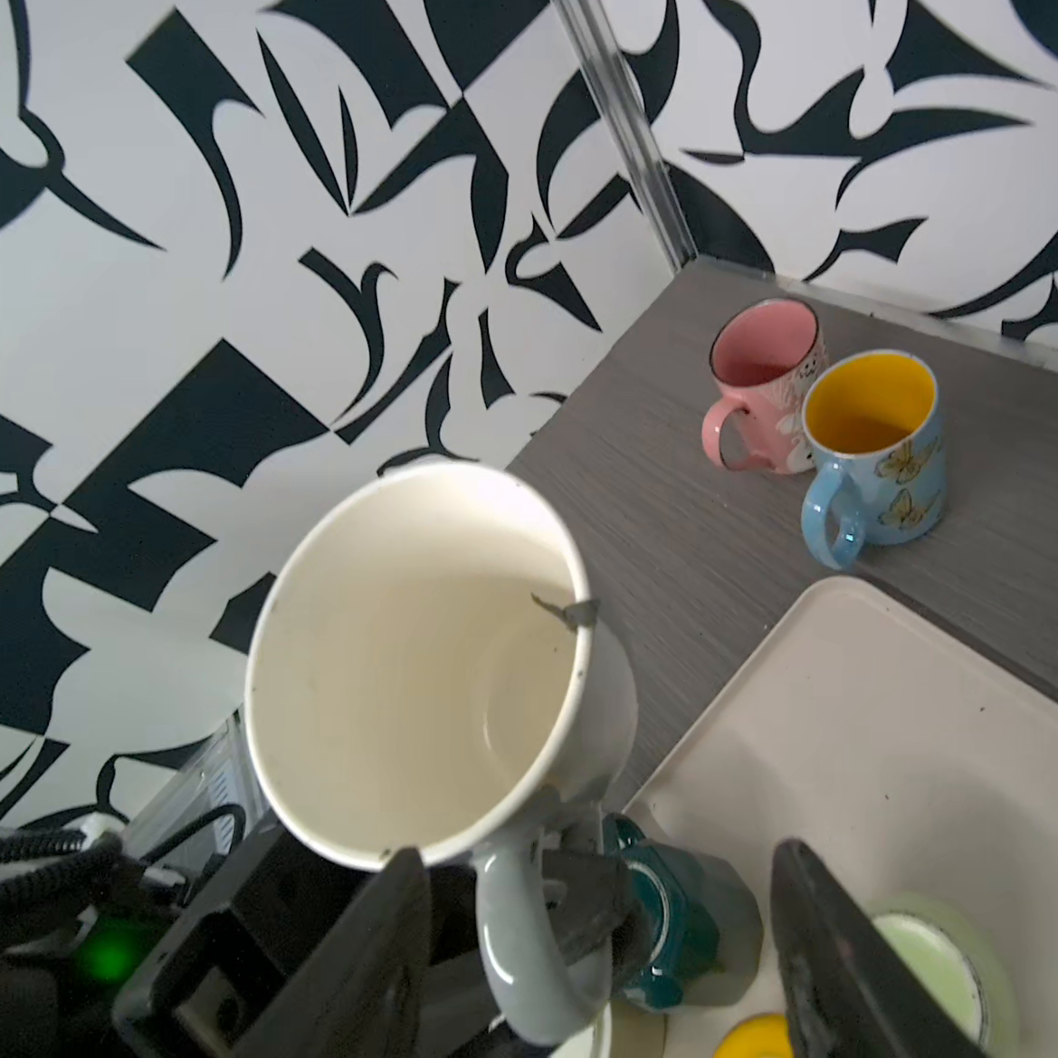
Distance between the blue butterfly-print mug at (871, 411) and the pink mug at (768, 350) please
Straight line: 10.6 cm.
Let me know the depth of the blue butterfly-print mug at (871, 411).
Roughly 44.4 cm from the viewpoint.
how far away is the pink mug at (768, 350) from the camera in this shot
I'd say 51.2 cm.
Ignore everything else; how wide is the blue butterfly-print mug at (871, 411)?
It's about 8.4 cm across.
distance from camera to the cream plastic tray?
It's 40.8 cm away.
